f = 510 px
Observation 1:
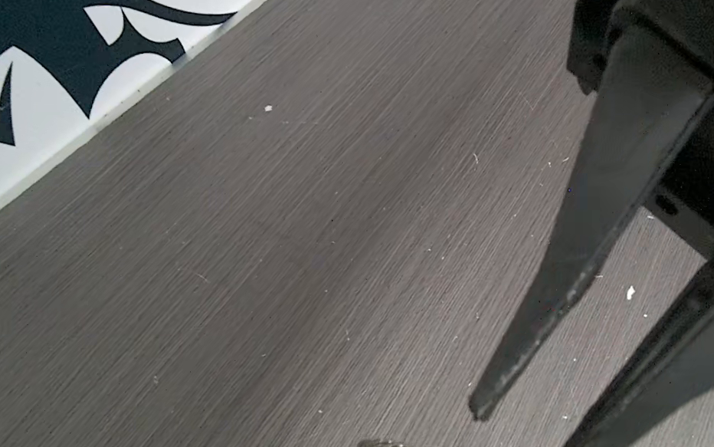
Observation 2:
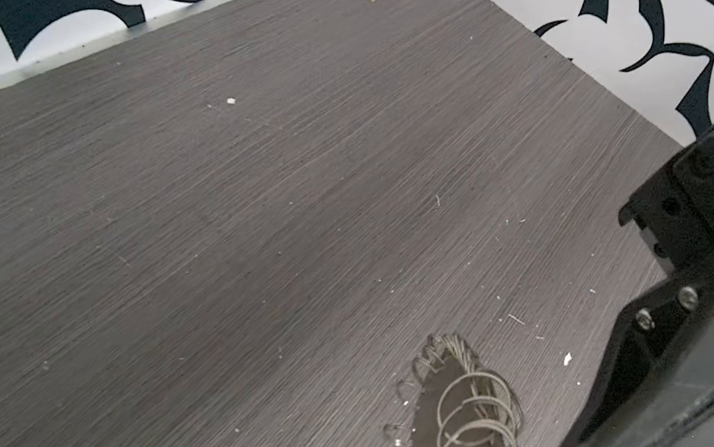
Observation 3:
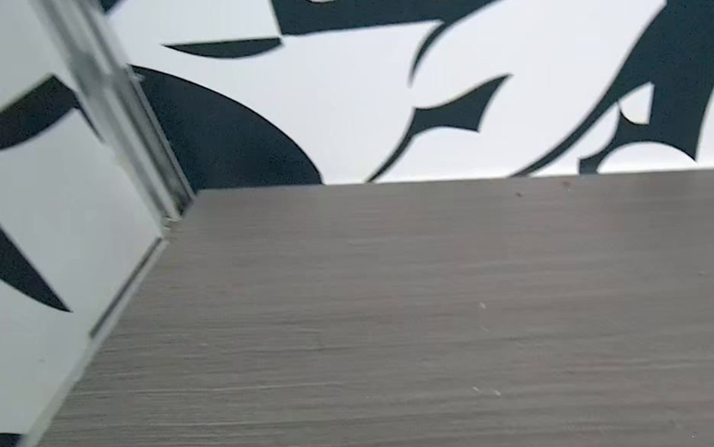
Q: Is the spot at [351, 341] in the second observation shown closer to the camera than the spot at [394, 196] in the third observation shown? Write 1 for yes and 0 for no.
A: 1
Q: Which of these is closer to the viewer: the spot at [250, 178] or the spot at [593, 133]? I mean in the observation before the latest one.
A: the spot at [250, 178]
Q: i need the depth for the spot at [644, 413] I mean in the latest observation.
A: 26.5cm
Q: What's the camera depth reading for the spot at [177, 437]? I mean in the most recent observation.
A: 34.3cm
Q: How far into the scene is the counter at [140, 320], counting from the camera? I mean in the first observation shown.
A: 45.6cm
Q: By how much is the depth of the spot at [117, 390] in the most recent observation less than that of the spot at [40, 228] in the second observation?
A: 6.5cm
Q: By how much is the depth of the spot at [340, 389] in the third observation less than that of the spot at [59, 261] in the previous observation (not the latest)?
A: 9.7cm
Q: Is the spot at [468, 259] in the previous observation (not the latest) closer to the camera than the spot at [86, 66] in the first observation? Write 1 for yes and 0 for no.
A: 1
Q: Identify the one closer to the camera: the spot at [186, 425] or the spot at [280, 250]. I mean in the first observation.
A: the spot at [186, 425]
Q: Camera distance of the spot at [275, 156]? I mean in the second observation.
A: 51.6cm
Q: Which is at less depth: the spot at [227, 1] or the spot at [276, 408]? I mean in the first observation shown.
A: the spot at [276, 408]
